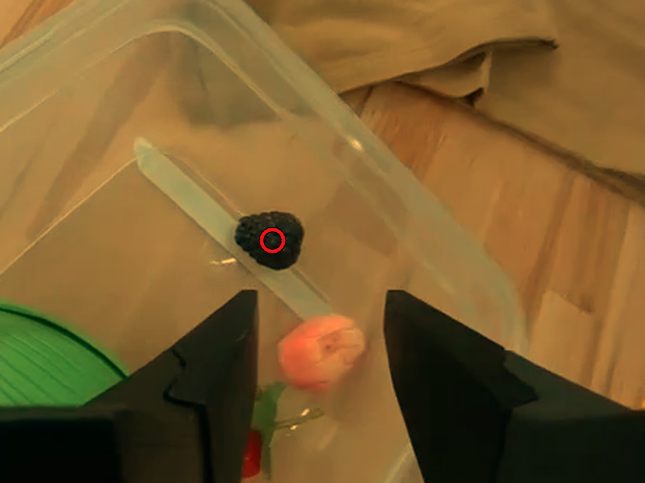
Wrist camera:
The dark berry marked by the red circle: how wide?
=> 2.7 centimeters
